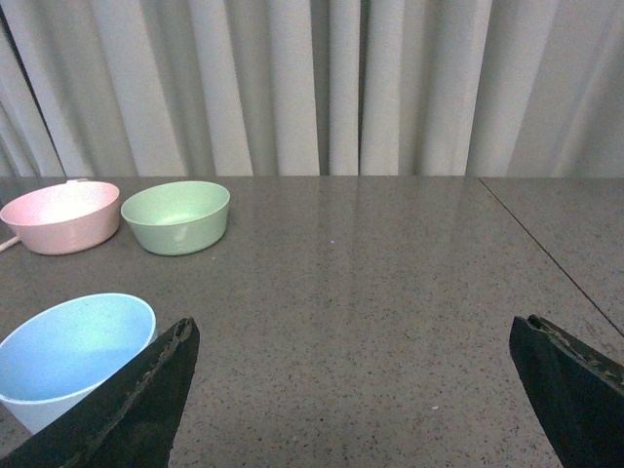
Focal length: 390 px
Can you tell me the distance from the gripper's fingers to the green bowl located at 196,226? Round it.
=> 33 cm.
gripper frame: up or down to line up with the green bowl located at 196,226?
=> Down.
